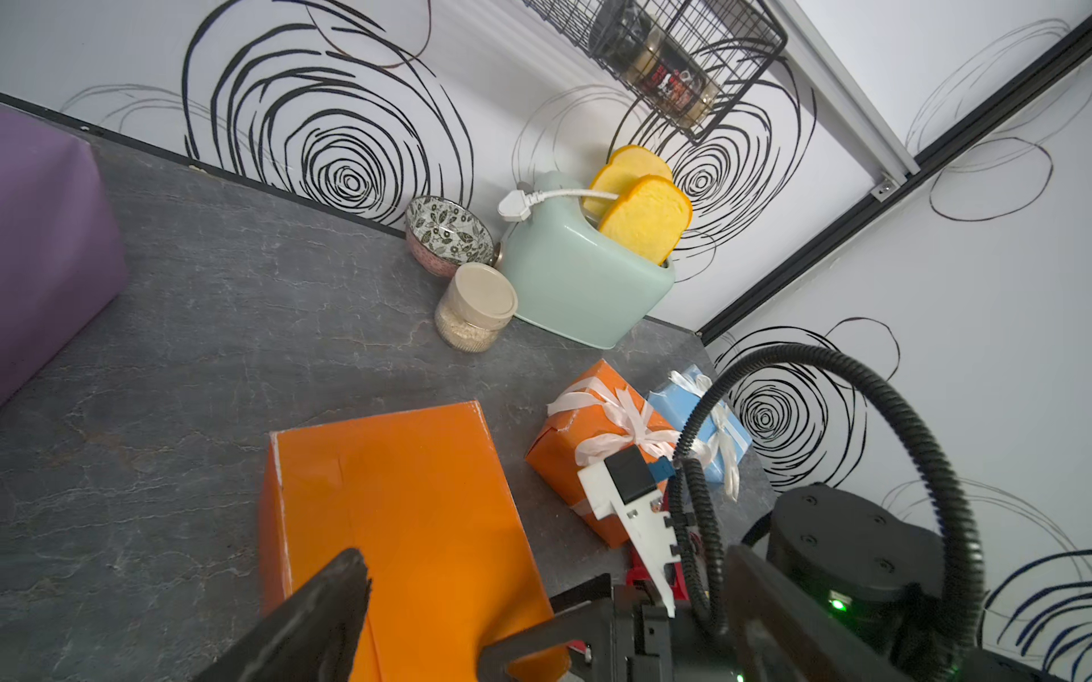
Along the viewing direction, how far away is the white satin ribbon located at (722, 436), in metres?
About 0.508 m.
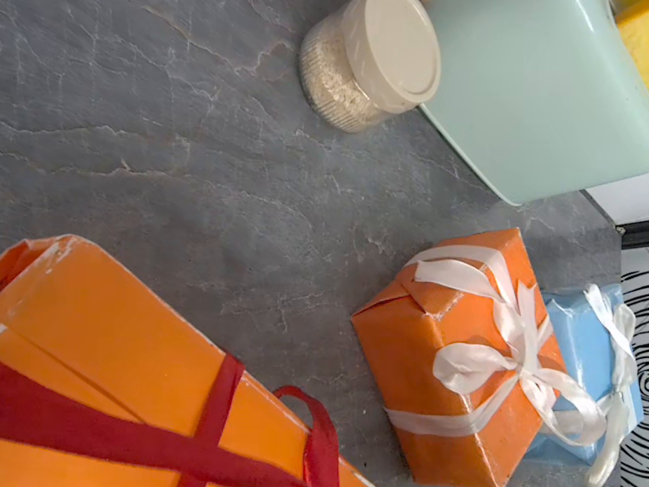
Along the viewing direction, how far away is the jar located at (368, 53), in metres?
About 0.319 m.
